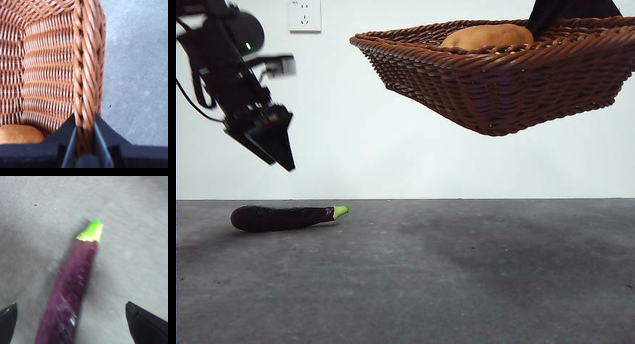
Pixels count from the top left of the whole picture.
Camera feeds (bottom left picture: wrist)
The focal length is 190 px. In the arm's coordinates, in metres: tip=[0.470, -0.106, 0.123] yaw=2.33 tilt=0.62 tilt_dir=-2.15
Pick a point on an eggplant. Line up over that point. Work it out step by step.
Eggplant: at (68, 300)
Where the gripper would land: (86, 312)
Gap right in the picture: about -0.016 m
Gap up in the picture: about 0.012 m
Picture right, in the arm's axes = (cos(yaw), sin(yaw)) = (cos(2.33), sin(2.33)) = (-0.688, 0.725)
Picture up, in the arm's axes = (-sin(yaw), cos(yaw)) = (-0.725, -0.688)
Move = gap right * picture right + gap up * picture up = -0.016 * (-0.688, 0.725) + 0.012 * (-0.725, -0.688) = (0.002, -0.020) m
Target = tip + move = (0.470, -0.106) + (0.002, -0.020) = (0.472, -0.126) m
Length of the move = sqrt(0.002^2 + (-0.020)^2) = 0.02010 m
Lined up to begin with (within 0.02 m)? 0.02010 >= 0.02, so no
